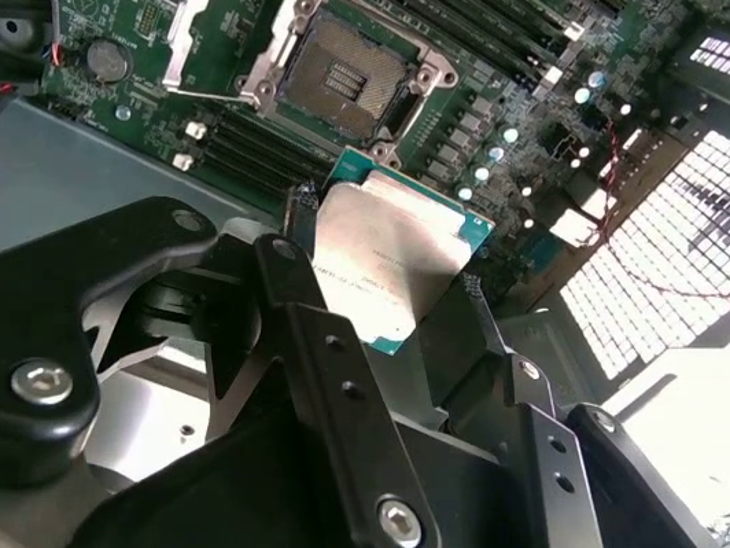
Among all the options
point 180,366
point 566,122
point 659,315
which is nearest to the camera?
point 180,366

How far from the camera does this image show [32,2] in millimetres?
273

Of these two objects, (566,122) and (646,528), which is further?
(566,122)

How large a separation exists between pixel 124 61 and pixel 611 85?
0.257 metres

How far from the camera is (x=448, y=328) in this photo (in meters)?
0.151

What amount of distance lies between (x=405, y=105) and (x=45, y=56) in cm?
18.5

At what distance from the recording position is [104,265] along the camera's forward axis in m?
0.083

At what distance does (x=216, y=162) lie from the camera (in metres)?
0.309

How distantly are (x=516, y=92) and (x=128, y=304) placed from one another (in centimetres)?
25.5

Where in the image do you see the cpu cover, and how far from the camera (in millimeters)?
(205, 24), 273 millimeters

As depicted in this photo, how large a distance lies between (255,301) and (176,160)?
215 millimetres

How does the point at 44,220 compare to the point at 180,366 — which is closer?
the point at 180,366

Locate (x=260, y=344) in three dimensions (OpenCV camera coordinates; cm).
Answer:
(-1.9, 1.3, 9.6)

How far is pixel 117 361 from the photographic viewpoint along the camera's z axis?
0.097 metres

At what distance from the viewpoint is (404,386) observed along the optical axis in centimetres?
28.6

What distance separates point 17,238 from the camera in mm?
210

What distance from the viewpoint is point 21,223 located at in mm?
218

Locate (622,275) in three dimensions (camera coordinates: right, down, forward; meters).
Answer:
(0.133, 0.001, 0.287)
